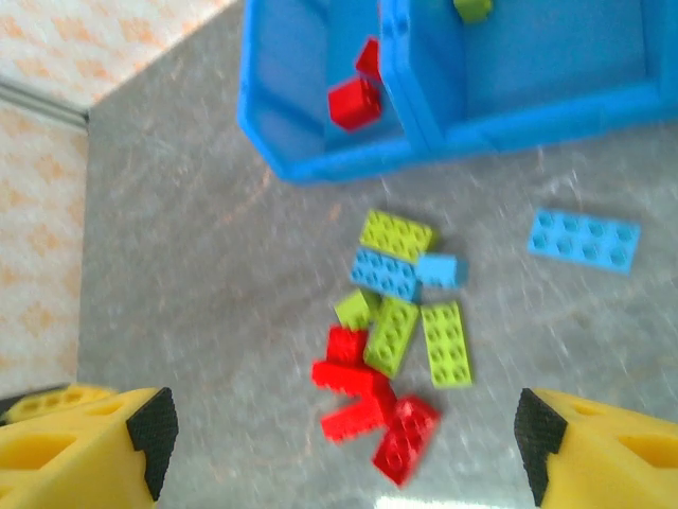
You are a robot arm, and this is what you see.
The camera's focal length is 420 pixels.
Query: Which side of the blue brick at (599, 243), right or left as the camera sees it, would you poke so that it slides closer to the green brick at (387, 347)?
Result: Right.
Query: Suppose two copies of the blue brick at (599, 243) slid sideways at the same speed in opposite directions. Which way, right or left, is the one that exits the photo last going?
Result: Left.
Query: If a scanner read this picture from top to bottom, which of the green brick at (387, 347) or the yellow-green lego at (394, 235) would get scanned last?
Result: The green brick.
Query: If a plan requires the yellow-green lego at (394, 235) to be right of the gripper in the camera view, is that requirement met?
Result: Yes.
